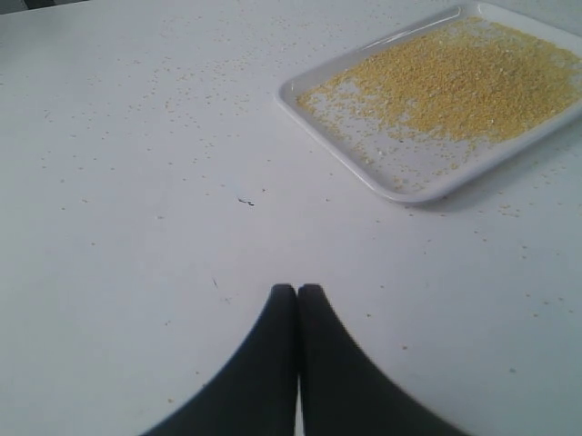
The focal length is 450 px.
- In this picture, how far from the camera is the tray at column 411, row 190? Give it in cm. Answer in a sentence.
- It's roughly 31.4cm from the lens.
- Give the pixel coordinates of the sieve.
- No sieve in view, so I can't say.
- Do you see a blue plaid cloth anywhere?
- No.
